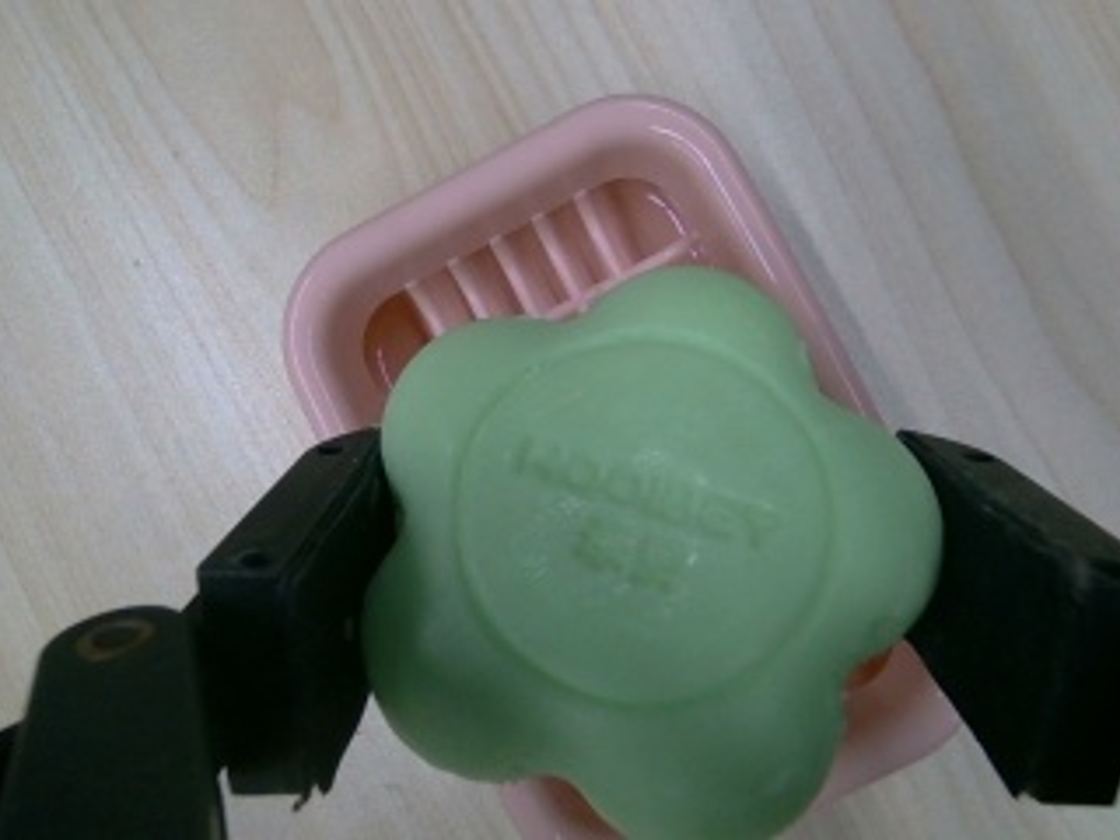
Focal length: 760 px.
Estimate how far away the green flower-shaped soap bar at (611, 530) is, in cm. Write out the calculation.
Actual size ≈ 5.6 cm
Edges: (383, 449), (898, 633)
Size in pixels = √((898 - 383)² + (633 - 449)²) = 547 px
Distance from the camera = focal length × actual size / size in pixels = 760 × 5.6 / 547 = 7.8 cm
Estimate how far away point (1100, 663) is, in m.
0.066
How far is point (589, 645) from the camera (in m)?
0.072
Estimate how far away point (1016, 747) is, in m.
0.072
